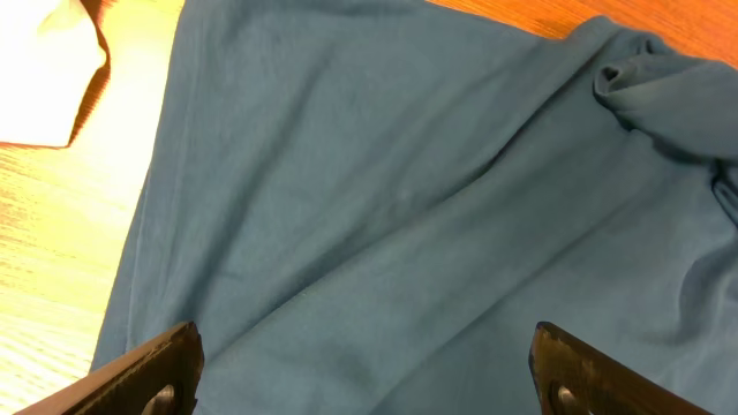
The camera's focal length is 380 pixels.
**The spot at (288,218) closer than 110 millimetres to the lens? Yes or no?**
No.

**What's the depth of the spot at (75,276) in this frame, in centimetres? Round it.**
24 centimetres.

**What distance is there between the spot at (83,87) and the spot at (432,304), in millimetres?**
282 millimetres.

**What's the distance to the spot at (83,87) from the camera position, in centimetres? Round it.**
24 centimetres.

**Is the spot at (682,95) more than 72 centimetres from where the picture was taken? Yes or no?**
No.

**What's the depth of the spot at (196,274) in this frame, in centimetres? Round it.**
25 centimetres.

